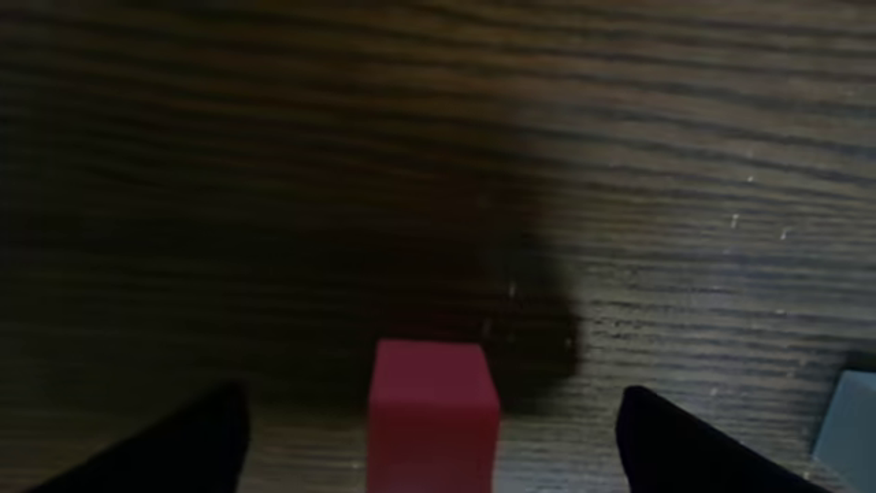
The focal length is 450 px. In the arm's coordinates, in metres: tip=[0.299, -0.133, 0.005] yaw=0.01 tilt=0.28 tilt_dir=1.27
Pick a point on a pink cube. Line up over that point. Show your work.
Pink cube: pixel (431, 412)
Where the gripper would land: (429, 412)
Offset right in the image ≈ 0.000 m
Offset up in the image ≈ 0.010 m
Image right, in the arm's axes = (cos(yaw), sin(yaw)) = (cos(0.01), sin(0.01)) = (1.000, 0.010)
Image up, in the arm's axes = (-sin(yaw), cos(yaw)) = (-0.010, 1.000)
Move = offset right × image right + offset up × image up = 0.000 × (1.000, 0.010) + 0.010 × (-0.010, 1.000) = (0.000, 0.010) m
Goal = tip + move = (0.299, -0.133) + (0.000, 0.010) = (0.299, -0.123) m
Distance to move = √(0.000² + 0.010²) = 0.010 m
Already lined up (within 0.02 m)? 0.010 < 0.02, so yes
